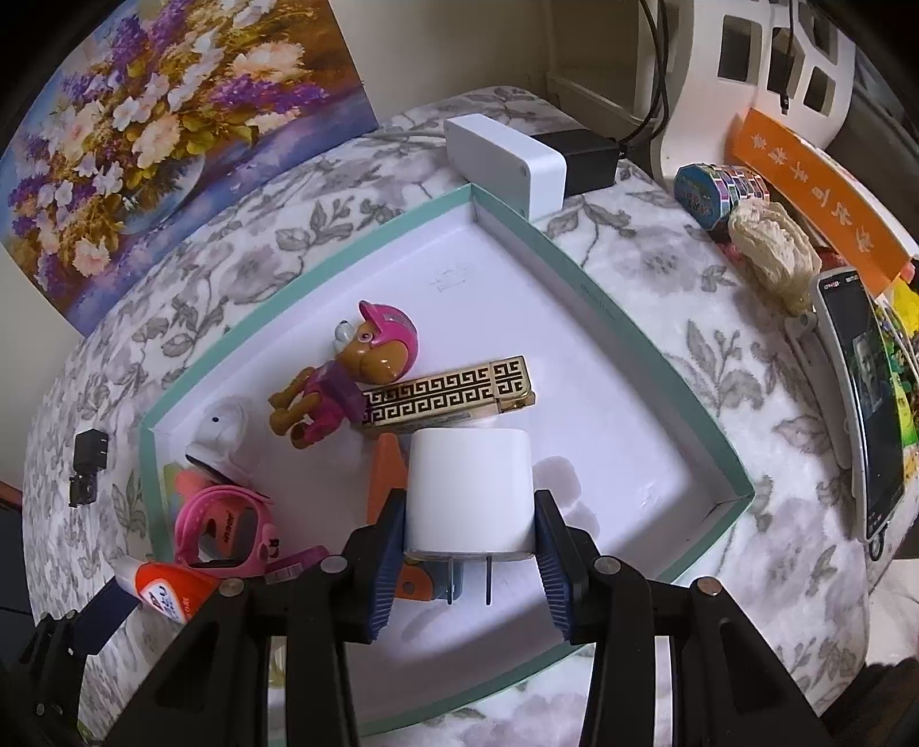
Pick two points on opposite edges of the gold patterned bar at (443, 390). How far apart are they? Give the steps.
True size ≈ 2.2 cm
Edges: (440, 372), (449, 419)
Size in the image = sqrt((449 - 440)^2 + (419 - 372)^2) = 48 px
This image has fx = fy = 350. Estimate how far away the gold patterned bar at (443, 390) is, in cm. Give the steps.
Depth = focal length * true size / size in the image = 350 * 2.2 / 48 = 16.0 cm
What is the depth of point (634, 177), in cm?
21.9
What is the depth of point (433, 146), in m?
0.267
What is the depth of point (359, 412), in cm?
14.8
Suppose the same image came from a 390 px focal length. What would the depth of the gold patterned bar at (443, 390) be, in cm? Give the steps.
Depth = focal length * true size / size in the image = 390 * 2.2 / 48 = 17.9 cm
